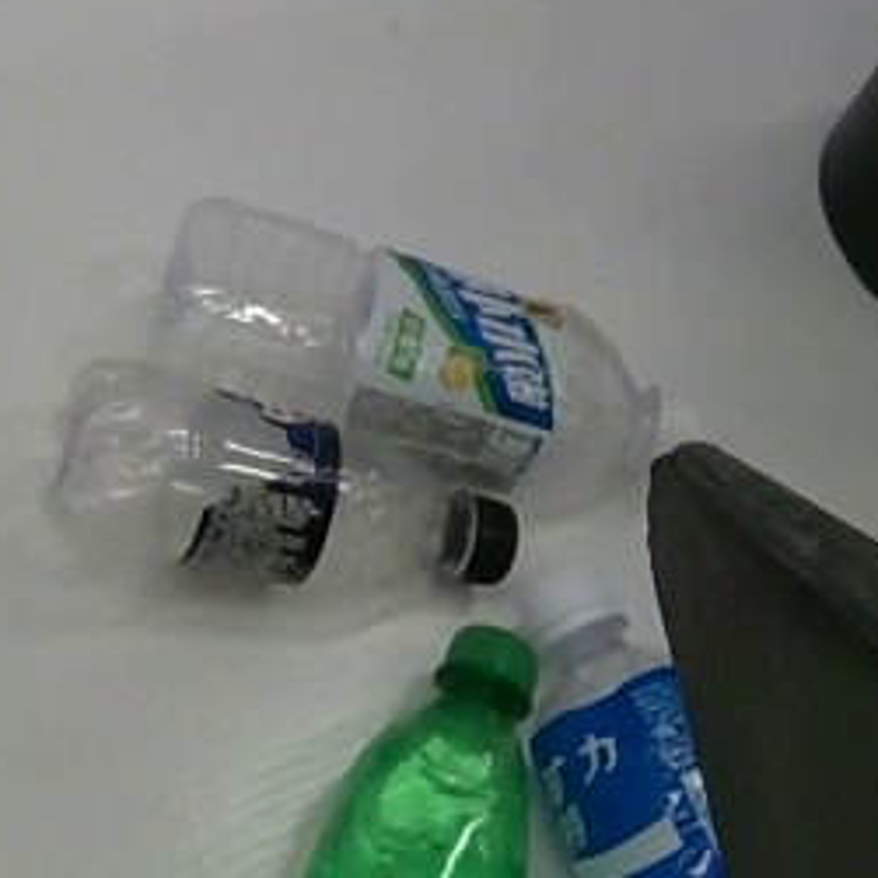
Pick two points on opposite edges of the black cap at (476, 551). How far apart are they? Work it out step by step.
Real span ≈ 2.8 cm
Edge pixels: (471, 581), (487, 499)
Apparent span = √((487 - 471)² + (581 - 499)²) = 84 px
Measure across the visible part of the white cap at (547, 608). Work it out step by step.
Real span ≈ 2.9 cm
Edge pixels: (518, 621), (602, 586)
Apparent span = √((602 - 518)² + (621 - 586)²) = 91 px
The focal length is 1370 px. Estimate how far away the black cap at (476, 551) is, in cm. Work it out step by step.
Depth = focal length × real span / apparent span = 1370 × 2.8 / 84 = 45.7 cm
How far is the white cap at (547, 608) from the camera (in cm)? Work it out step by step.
Depth = focal length × real span / apparent span = 1370 × 2.9 / 91 = 43.7 cm
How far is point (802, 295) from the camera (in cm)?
59.5
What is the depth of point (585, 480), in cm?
48.3
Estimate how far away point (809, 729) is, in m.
0.105
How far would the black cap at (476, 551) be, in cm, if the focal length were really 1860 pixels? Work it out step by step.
Depth = focal length × real span / apparent span = 1860 × 2.8 / 84 = 62.0 cm
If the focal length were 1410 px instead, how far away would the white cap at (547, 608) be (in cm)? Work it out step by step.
Depth = focal length × real span / apparent span = 1410 × 2.9 / 91 = 44.9 cm
